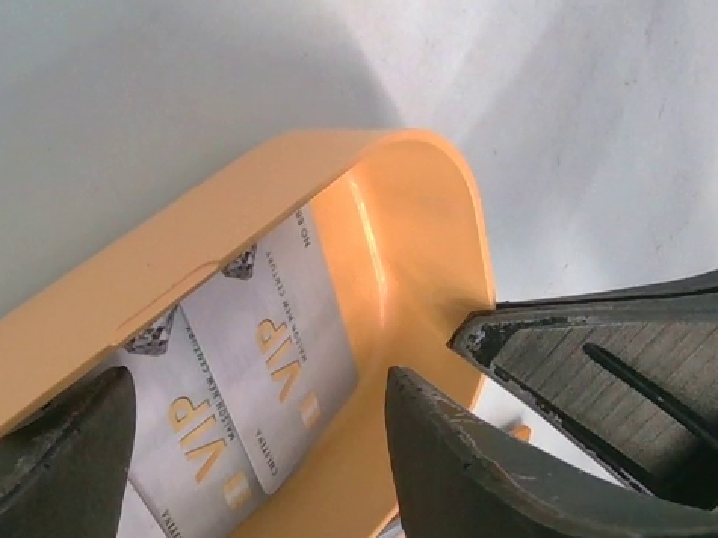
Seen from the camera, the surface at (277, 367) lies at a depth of 18.2 cm.
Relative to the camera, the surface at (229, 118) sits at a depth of 16.9 cm.
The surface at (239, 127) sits 17.2 cm from the camera.
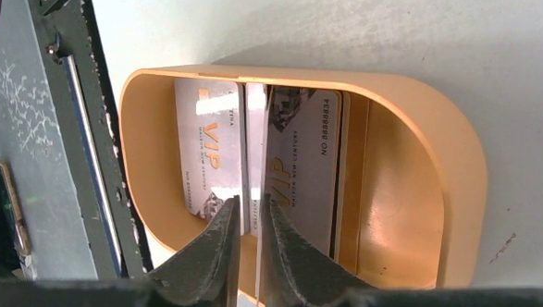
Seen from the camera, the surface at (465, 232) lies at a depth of 12.1 cm.
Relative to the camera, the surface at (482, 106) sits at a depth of 13.8 cm.
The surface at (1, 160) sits 65.8 cm from the camera.
